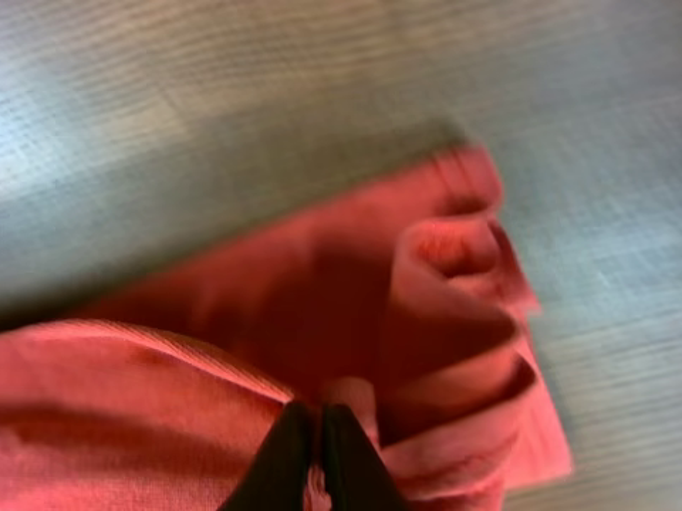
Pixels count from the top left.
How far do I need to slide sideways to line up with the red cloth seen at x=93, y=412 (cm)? left 10.0 centimetres
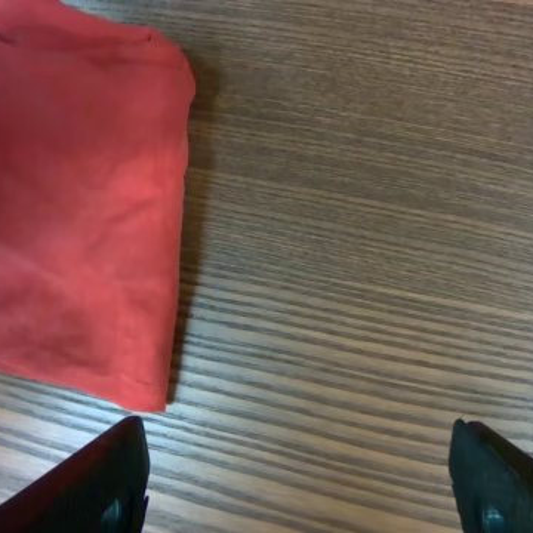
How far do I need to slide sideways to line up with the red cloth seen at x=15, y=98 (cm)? left 12.8 centimetres
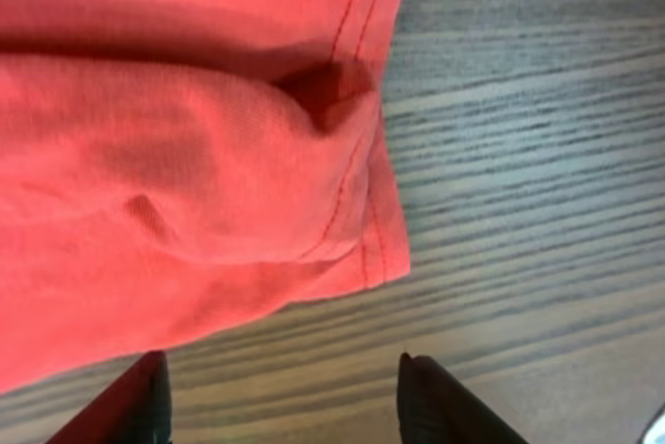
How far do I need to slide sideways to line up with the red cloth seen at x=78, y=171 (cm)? left 4.6 centimetres
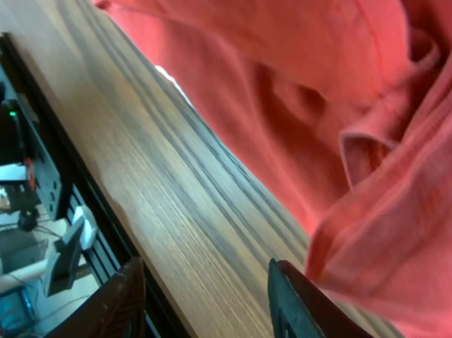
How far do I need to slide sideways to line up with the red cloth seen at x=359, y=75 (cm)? right 4.1 centimetres
